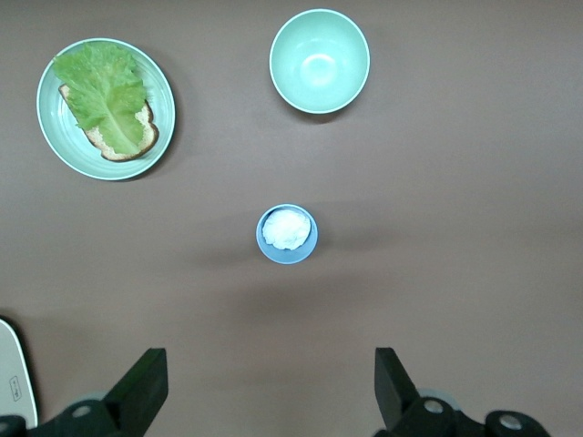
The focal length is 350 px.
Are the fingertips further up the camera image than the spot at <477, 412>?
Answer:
Yes.
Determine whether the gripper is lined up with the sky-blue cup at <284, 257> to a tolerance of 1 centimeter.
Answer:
No.
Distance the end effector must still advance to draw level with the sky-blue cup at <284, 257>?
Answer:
It's 35.8 centimeters.
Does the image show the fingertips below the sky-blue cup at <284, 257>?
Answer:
Yes.
